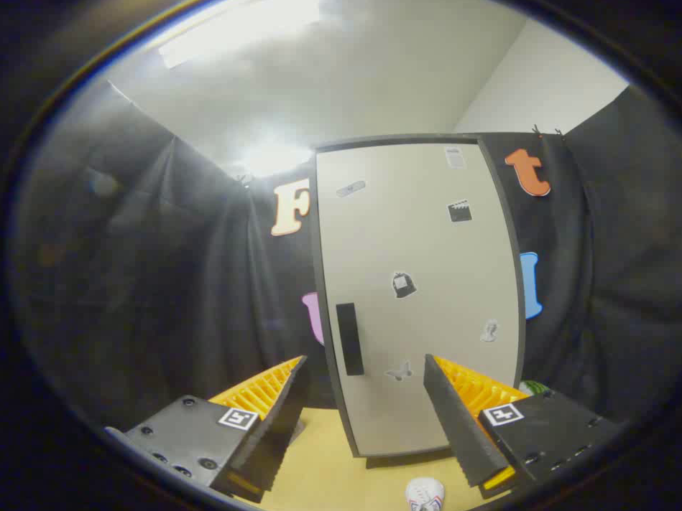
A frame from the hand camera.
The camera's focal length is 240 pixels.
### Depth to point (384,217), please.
approximately 402 mm

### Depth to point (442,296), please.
approximately 360 mm

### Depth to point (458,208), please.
approximately 381 mm

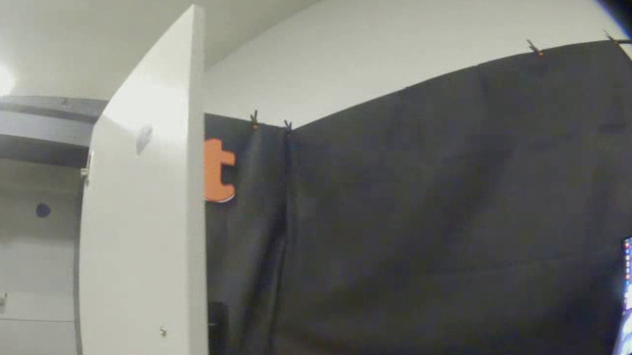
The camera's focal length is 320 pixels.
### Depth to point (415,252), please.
approximately 866 mm

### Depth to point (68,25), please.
approximately 1253 mm

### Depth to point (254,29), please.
approximately 1753 mm

